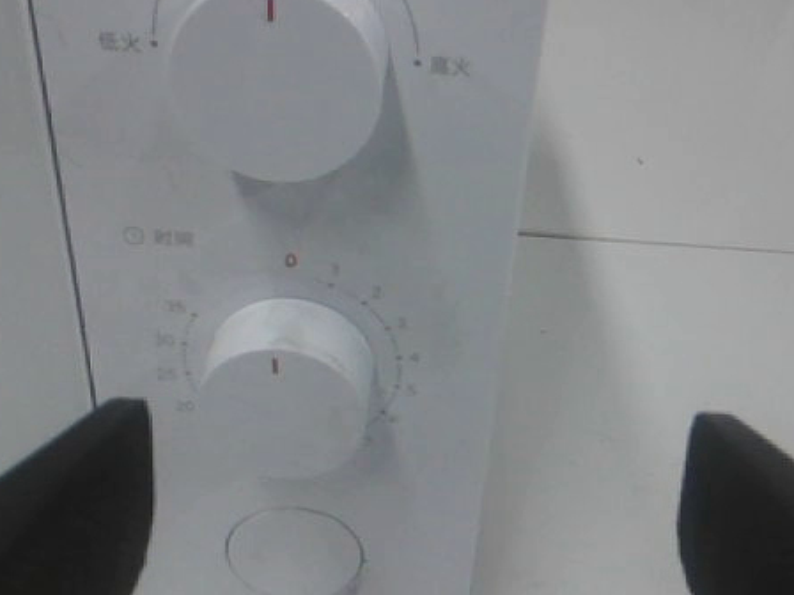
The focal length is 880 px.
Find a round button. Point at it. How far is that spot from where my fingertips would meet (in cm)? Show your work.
Where the fingertips would meet: at (428, 466), depth: about 12.0 cm
Round button: at (295, 556), depth: about 23.4 cm
Ahead = object depth - fingertip depth = 23.4 - 12.0 = 11.4 cm
Right of the fingertips: about -3.5 cm
Down from the fingertips: about 5.3 cm
Total distance = sqrt(ahead^2 + right^2 + down^2) = sqrt(11.4^2 + (-3.5)^2 + 5.3^2) = 13.0 cm
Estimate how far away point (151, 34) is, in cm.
16.4
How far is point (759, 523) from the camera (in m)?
0.101
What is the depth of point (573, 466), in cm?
32.9
